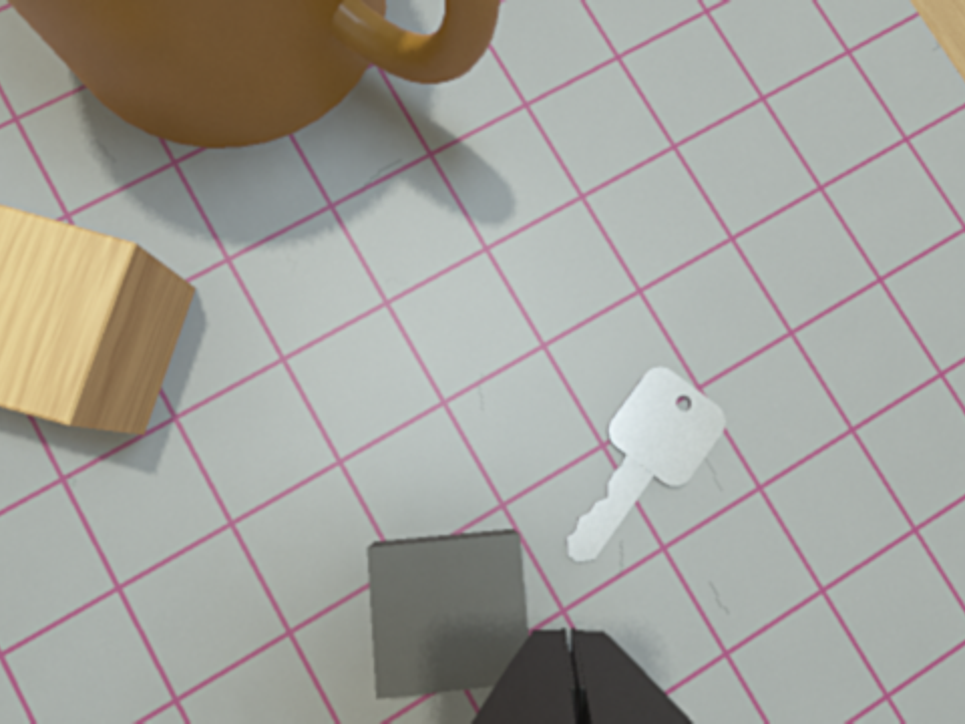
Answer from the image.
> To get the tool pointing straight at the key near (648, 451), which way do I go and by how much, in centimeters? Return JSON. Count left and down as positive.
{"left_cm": -2.5, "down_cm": -1.3}
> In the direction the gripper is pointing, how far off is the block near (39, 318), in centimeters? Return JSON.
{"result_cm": 3.5}
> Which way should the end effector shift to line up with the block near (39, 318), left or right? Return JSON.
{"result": "left"}
